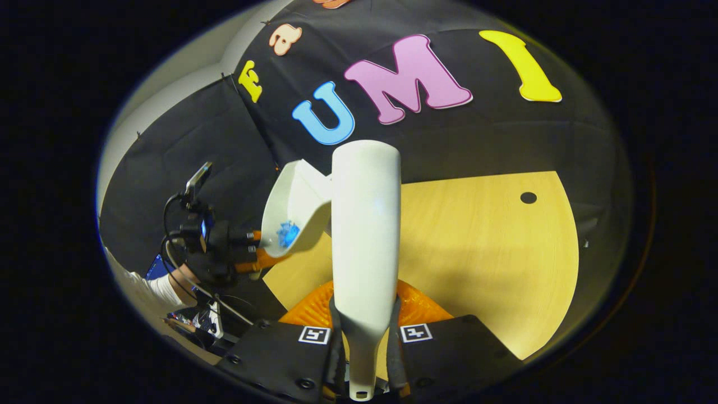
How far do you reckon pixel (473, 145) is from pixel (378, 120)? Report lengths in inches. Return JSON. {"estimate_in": 23.6}
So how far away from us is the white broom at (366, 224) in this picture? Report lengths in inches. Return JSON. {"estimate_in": 3.7}
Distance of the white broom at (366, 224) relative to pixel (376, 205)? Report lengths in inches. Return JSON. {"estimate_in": 0.5}
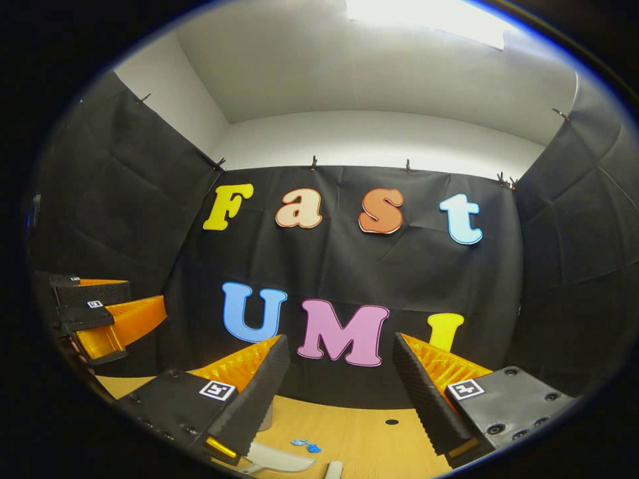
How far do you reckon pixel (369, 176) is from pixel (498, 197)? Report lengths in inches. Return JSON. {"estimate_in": 34.0}
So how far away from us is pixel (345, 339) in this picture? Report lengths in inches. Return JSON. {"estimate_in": 30.0}
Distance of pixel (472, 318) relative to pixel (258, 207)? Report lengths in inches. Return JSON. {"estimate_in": 50.1}
